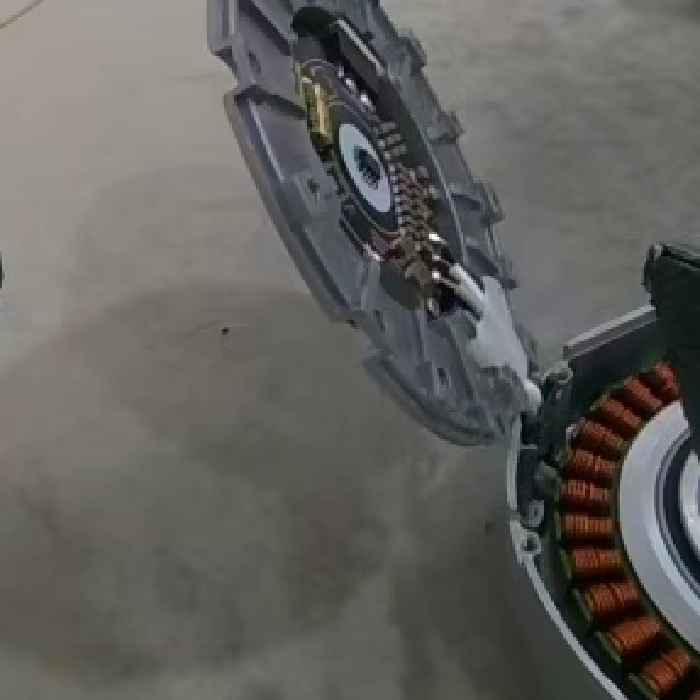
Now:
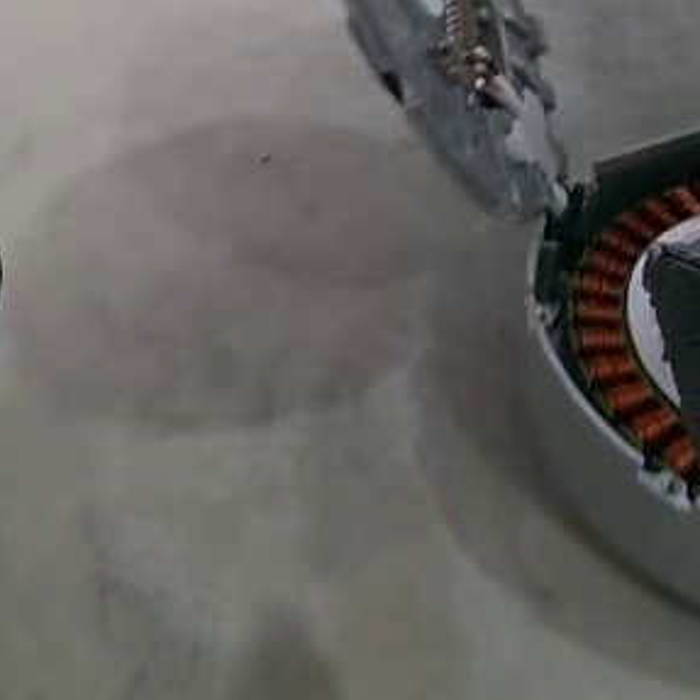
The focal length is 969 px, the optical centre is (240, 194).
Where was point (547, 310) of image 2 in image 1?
[533, 536]
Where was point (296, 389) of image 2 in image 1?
[263, 611]
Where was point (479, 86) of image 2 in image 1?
[436, 280]
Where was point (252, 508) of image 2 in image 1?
out of view
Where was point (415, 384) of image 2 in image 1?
[394, 600]
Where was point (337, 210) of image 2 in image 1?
[302, 388]
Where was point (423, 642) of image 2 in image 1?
out of view
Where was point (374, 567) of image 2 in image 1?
out of view
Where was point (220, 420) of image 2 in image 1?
[181, 654]
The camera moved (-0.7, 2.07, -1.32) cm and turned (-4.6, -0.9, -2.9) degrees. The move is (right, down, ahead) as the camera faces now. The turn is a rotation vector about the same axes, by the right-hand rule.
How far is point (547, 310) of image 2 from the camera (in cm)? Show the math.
Same point in image 1: (533, 536)
Lens distortion: small
Without the rotation = (533, 536) rotated by (4.6, 0.9, 2.9) degrees = (527, 466)
Shift in y = 466 − 310 = 156 px
Pixels from centre = 466 − 194 = 272 px
Depth = (focal length × move down − pixels from centre × move ahead) / shift = (969 × 2.07 − 272 × (-1.32)) / 156 = (2005.83 − (-359.04)) / 156 = 2364.87 / 156 = 15.2 cm
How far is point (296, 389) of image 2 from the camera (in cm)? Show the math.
Same point in image 1: (263, 611)
Lens distortion: small
Without the rotation = (263, 611) rotated by (4.6, 0.9, 2.9) degrees = (259, 523)
Shift in y = 523 − 389 = 134 px
Pixels from centre = 523 − 194 = 329 px
Depth = (focal length × move down − pixels from centre × move ahead) / shift = (969 × 2.07 − 329 × (-1.32)) / 134 = (2005.83 − (-434.28)) / 134 = 2440.11 / 134 = 18.2 cm
